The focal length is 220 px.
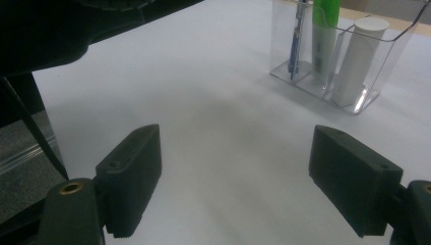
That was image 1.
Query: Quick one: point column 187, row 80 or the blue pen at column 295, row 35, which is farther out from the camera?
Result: point column 187, row 80
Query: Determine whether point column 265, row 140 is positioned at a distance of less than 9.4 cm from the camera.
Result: no
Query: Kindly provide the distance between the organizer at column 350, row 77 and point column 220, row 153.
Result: roughly 15.0 cm
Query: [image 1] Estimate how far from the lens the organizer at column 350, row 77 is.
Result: roughly 21.8 cm
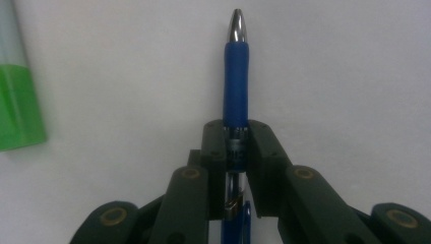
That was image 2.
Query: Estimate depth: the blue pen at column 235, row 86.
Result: roughly 8.5 cm
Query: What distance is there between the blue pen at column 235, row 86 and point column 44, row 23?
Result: roughly 11.0 cm
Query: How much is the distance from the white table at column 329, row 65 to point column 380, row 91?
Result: roughly 3.0 cm
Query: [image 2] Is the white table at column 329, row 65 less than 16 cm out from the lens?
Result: yes
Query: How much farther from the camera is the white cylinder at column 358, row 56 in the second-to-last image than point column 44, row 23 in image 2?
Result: 8.5 cm
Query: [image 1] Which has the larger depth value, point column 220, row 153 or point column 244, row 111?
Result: point column 244, row 111
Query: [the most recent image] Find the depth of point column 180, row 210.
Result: roughly 5.1 cm
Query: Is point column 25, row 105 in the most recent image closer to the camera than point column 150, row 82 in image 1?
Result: yes
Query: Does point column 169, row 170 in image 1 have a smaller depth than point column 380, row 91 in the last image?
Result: no
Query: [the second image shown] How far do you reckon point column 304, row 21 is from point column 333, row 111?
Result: roughly 5.0 cm
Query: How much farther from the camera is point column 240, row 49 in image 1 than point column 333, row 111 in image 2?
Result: 25.2 cm
